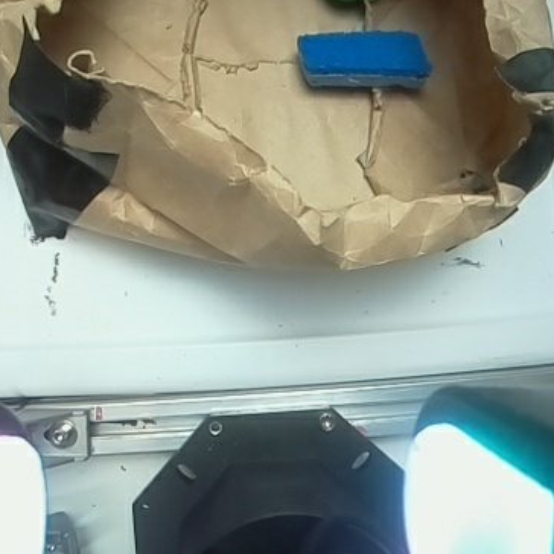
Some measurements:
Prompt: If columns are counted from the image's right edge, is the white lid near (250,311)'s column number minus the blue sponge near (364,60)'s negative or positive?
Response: positive

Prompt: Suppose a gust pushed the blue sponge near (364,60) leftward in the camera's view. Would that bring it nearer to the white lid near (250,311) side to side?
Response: yes

